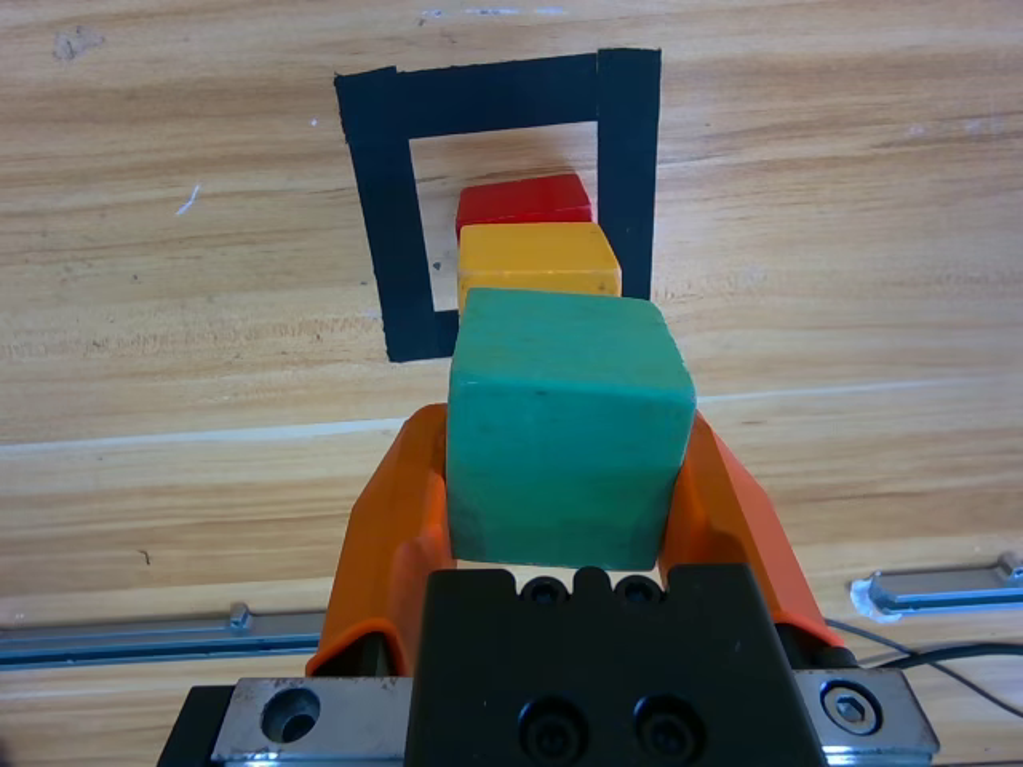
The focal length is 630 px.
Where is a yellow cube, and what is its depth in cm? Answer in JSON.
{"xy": [536, 264], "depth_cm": 14.8}
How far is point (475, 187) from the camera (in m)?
0.213
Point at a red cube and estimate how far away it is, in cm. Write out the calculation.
Location: (523, 202)
Edge pixels: (458, 215), (585, 194)
Size in the image = √((585 − 458)² + (215 − 194)²) = 129 px
Actual size ≈ 3.9 cm
Distance = focal length × actual size ÷ size in the image = 630 × 3.9 ÷ 129 = 19.0 cm
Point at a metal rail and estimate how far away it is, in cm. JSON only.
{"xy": [943, 593], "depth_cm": 30.7}
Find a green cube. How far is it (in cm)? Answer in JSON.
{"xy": [566, 424], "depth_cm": 10.3}
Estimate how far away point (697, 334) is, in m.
0.245
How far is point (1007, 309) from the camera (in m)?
0.241
